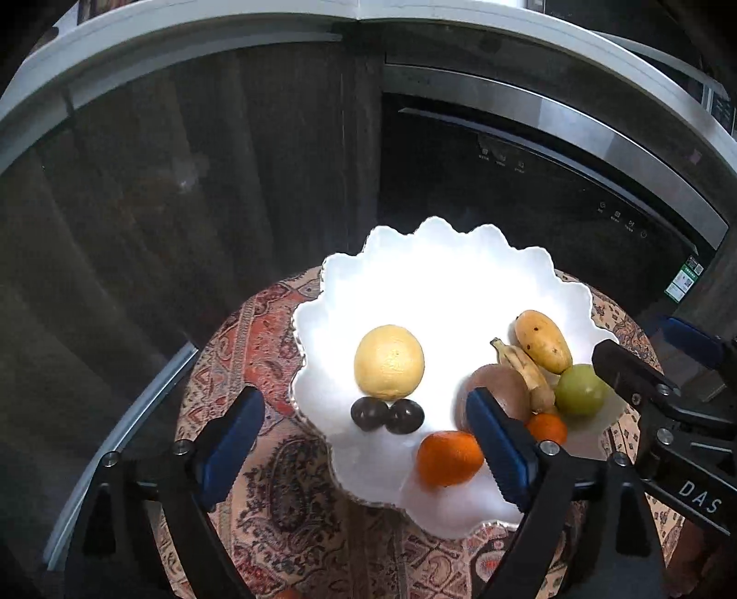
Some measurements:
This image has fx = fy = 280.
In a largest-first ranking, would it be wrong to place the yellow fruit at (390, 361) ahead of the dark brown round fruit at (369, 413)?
no
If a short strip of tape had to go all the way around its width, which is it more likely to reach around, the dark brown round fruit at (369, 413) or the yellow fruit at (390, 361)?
the dark brown round fruit
